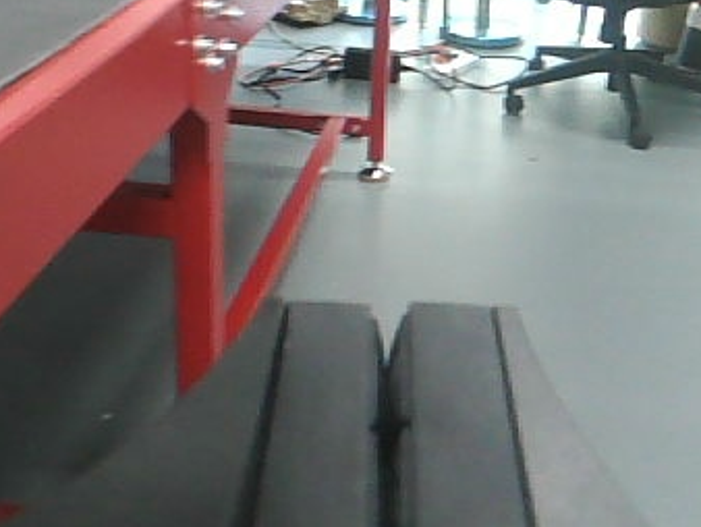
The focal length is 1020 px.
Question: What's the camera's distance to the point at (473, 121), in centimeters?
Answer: about 271.6 cm

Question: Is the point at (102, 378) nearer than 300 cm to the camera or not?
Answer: yes

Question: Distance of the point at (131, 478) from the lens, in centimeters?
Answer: about 8.9 cm

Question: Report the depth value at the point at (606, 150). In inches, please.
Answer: about 100.2 in

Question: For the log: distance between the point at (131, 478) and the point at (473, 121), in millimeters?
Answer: about 2681 mm

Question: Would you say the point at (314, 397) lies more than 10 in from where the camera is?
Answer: no

